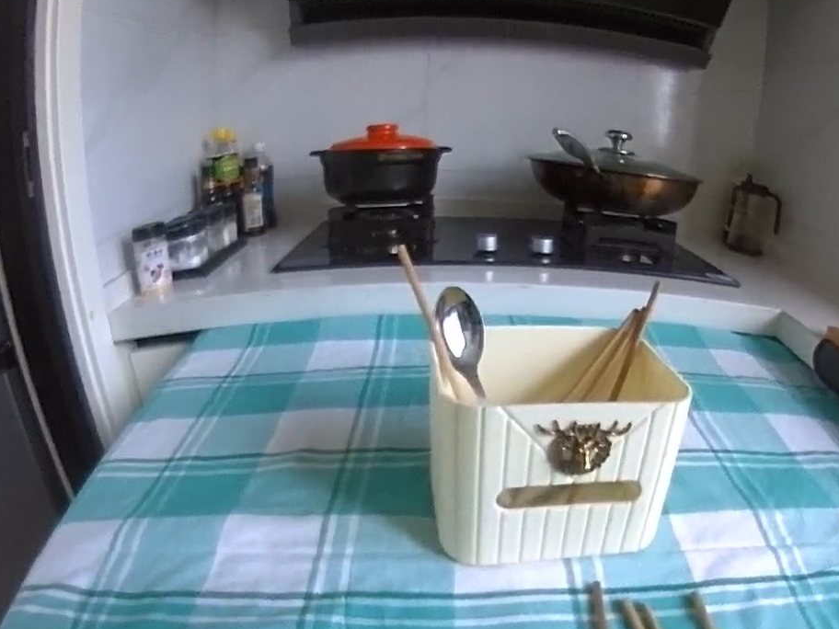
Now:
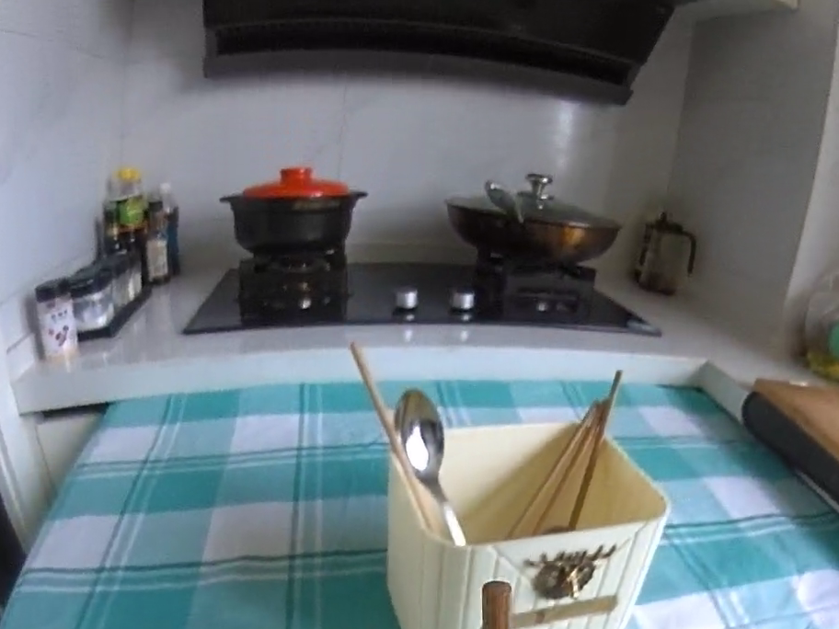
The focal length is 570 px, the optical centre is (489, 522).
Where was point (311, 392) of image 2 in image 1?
[388, 321]
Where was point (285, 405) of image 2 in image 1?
[363, 332]
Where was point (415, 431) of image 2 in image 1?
[452, 317]
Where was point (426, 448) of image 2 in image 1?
[463, 336]
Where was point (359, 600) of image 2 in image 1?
[401, 488]
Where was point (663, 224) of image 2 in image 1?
[749, 186]
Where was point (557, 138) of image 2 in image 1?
[643, 103]
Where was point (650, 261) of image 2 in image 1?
[738, 222]
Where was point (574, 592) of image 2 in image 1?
[590, 468]
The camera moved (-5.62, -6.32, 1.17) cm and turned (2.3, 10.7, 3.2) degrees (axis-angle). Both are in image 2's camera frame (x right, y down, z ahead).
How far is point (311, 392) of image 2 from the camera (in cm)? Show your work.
Same point in image 1: (388, 321)
Lens distortion: too large to triangulate
Estimated depth: about 67.7 cm
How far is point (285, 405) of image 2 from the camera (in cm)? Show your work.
Same point in image 1: (363, 332)
Lens distortion: too large to triangulate
Estimated depth: about 65.2 cm
